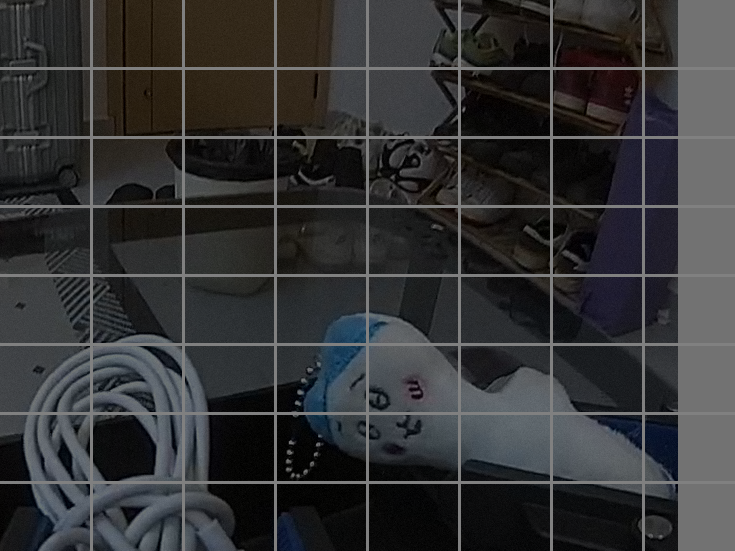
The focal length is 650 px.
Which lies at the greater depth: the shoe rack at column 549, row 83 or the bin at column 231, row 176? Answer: shoe rack
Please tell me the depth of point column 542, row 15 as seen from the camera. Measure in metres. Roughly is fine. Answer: 1.4
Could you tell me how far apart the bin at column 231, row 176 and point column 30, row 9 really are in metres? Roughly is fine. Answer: 0.9
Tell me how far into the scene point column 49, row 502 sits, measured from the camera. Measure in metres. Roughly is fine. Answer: 0.1
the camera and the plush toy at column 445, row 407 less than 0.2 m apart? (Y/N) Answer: Y
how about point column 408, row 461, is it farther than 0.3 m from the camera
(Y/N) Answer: N
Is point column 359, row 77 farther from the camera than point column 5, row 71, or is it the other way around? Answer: point column 359, row 77
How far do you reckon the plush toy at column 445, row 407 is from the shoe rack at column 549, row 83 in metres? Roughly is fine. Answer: 1.6
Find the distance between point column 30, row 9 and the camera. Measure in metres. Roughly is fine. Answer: 1.5
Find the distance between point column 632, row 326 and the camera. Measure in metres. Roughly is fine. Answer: 1.5
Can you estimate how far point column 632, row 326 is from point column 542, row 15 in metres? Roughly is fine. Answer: 0.8
